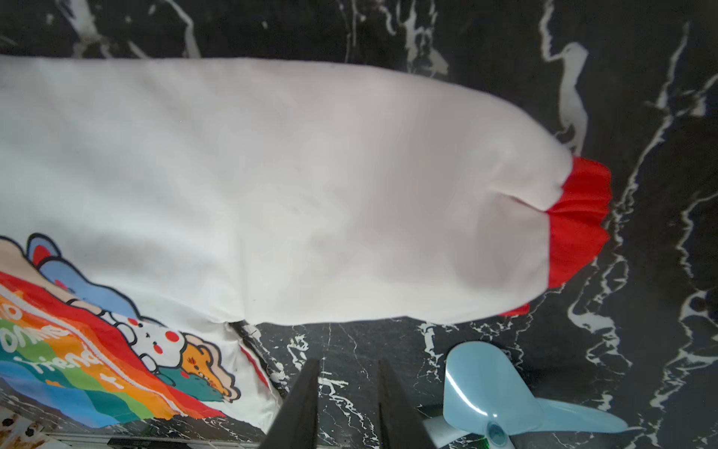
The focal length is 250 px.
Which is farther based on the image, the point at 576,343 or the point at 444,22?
the point at 576,343

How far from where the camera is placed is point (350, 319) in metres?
0.137

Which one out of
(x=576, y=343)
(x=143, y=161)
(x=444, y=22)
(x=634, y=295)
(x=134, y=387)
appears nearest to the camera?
(x=444, y=22)

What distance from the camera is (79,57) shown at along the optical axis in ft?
0.368

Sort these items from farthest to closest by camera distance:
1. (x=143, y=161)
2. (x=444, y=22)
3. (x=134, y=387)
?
(x=134, y=387) > (x=143, y=161) > (x=444, y=22)

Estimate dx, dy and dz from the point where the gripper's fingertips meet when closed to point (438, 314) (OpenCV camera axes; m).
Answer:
(0.044, -0.011, 0.029)

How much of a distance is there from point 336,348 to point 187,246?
141mm

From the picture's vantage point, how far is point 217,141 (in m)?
0.106

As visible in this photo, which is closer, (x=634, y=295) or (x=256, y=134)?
(x=256, y=134)

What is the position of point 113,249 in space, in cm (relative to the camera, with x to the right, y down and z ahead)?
(-13.0, 1.1, 13.9)

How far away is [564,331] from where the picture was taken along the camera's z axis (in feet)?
0.547

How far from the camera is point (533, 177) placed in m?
0.099

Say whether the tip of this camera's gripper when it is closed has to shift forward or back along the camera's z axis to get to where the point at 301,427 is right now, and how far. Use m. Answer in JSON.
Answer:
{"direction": "back", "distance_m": 0.032}

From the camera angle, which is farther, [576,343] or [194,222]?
[576,343]

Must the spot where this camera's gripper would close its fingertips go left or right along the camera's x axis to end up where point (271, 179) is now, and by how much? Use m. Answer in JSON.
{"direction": "left", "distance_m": 0.034}

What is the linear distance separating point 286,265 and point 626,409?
0.977ft

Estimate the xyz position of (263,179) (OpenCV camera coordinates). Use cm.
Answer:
(-3.6, -2.0, 10.8)

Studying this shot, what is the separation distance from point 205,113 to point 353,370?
0.720 ft

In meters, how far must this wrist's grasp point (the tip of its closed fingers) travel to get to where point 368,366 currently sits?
0.144

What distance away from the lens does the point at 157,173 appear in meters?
0.113

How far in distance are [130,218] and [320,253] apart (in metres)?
0.097

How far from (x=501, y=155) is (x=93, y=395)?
18.98 inches

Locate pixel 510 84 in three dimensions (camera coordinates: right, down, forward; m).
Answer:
(0.063, -0.052, 0.098)

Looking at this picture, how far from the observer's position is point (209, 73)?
9.9cm

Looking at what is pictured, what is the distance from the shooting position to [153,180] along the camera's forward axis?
0.114 metres

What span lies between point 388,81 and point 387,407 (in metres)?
0.101

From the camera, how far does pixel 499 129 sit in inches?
3.74
